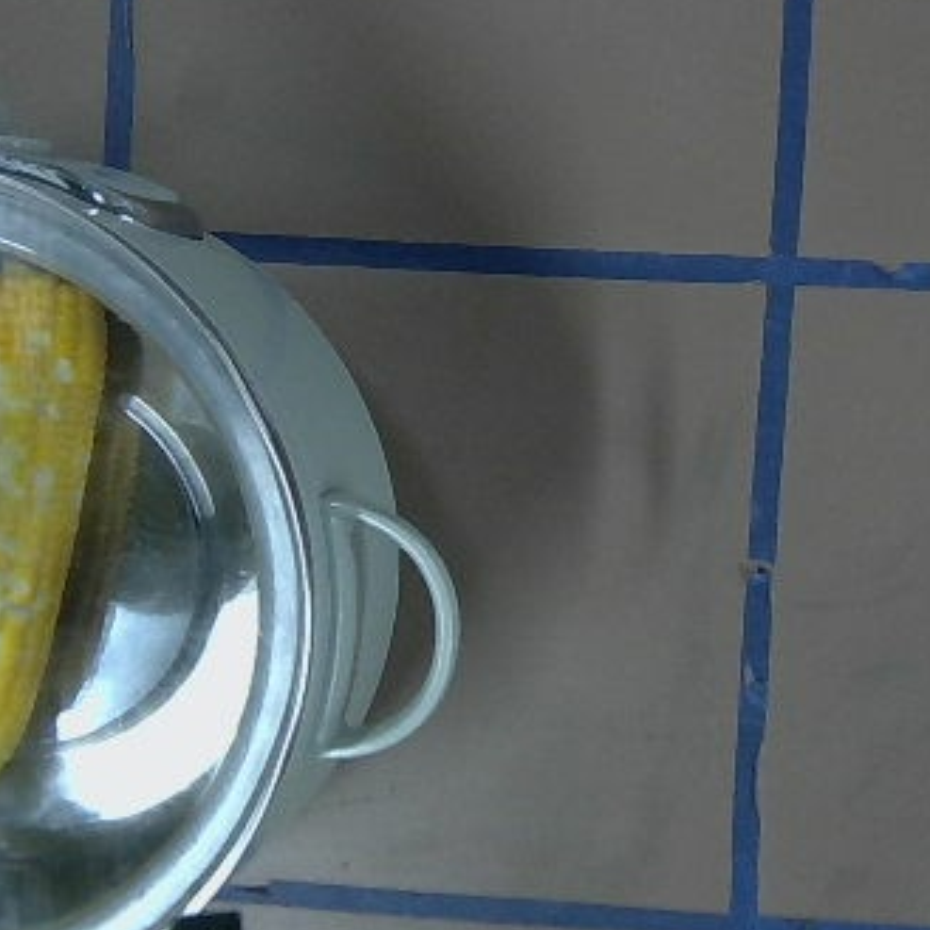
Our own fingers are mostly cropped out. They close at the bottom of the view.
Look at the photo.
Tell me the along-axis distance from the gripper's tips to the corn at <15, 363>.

23.4 cm along the approach axis.

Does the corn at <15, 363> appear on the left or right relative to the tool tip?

I'm going with left.

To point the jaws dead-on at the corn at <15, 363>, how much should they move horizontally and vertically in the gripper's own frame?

Move the gripper 16.7 cm to the left and 5.9 cm up.

